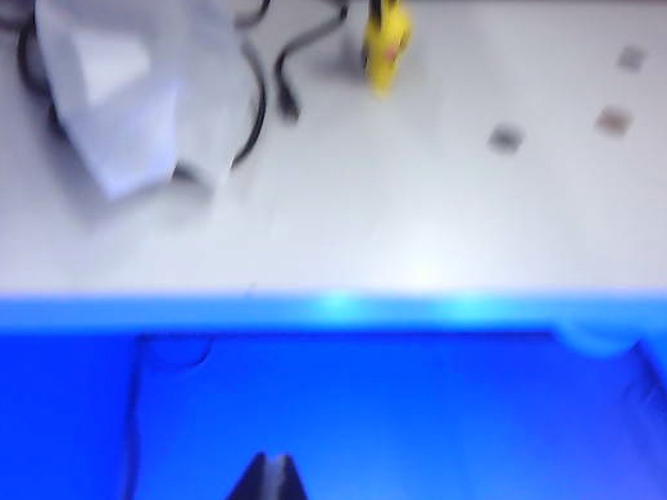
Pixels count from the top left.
The distance between the lens and the point at [370, 137] is 33.9 centimetres.
In this photo, of the point at [472, 309] and the point at [33, 33], the one closer to the camera is the point at [472, 309].
Of the point at [482, 126] and the point at [154, 191], the shallower in depth is the point at [154, 191].
The distance between the camera and the point at [44, 54] comes out to 29.3 centimetres.
